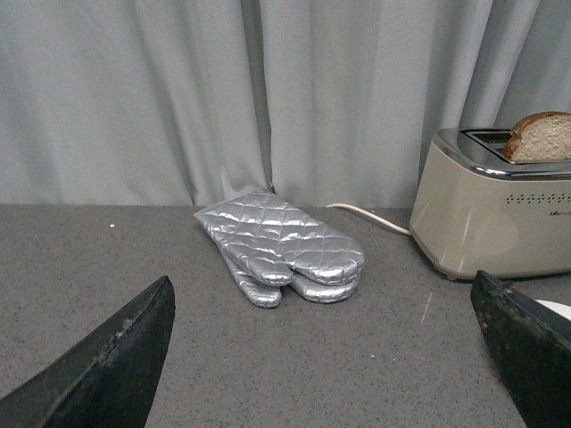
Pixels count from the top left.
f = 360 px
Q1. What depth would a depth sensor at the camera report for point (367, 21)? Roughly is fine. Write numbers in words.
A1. fifty-one centimetres

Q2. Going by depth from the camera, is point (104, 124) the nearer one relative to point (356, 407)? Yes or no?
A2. no

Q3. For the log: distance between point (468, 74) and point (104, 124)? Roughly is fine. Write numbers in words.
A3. fifty-eight centimetres

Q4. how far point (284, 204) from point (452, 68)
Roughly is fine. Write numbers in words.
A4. thirty-four centimetres

